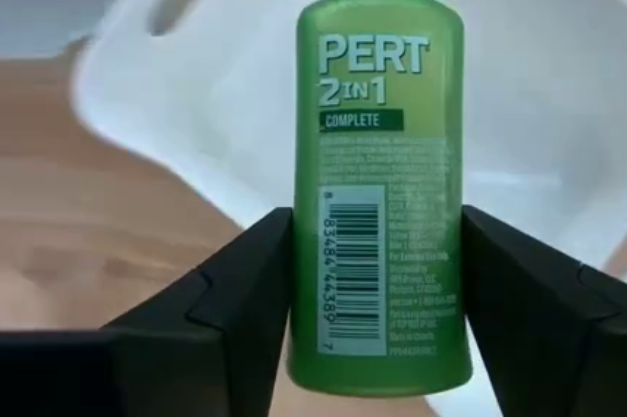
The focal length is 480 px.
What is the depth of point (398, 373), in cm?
8.6
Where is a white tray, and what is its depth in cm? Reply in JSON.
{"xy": [585, 112], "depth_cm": 21.4}
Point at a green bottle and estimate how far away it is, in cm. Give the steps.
Location: (376, 310)
Opposite edges: (297, 154), (461, 154)
Span in the image = 461 − 297 = 164 px
Real span ≈ 3.2 cm
Distance from the camera = focal length × real span / span in the image = 480 × 3.2 / 164 = 9.4 cm
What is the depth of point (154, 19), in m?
0.192
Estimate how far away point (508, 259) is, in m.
0.079
